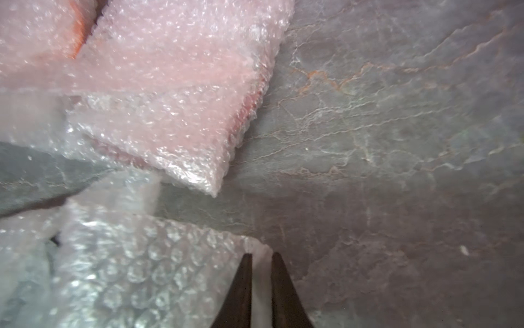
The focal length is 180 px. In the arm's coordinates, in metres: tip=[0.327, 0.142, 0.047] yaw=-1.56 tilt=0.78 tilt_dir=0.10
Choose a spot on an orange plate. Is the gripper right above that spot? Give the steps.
Orange plate: at (79, 42)
Where the gripper would land: (264, 254)
Offset right in the picture: about -0.158 m
Offset up in the picture: about 0.157 m
Picture right, in the arm's axes = (cos(yaw), sin(yaw)) = (cos(-1.56), sin(-1.56)) = (0.011, -1.000)
Picture up, in the arm's axes = (-sin(yaw), cos(yaw)) = (1.000, 0.011)
Move = offset right * picture right + offset up * picture up = -0.158 * (0.011, -1.000) + 0.157 * (1.000, 0.011) = (0.155, 0.160) m
New position = tip + move = (0.327, 0.142) + (0.155, 0.160) = (0.482, 0.302) m
Distance to move = sqrt(0.155^2 + 0.160^2) = 0.223 m
Lined up (within 0.02 m)? 0.223 >= 0.02, so no
